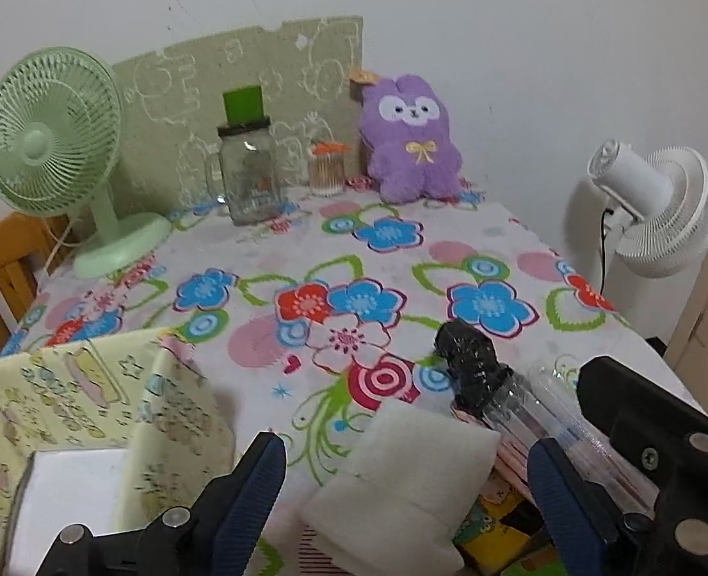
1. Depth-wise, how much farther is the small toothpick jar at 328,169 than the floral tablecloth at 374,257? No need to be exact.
about 0.15 metres
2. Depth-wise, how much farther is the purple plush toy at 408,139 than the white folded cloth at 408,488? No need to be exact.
about 0.36 metres
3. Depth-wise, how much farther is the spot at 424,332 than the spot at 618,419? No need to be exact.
about 0.24 metres
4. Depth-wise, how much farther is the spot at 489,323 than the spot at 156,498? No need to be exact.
about 0.19 metres
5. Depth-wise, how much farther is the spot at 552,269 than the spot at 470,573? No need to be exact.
about 0.24 metres
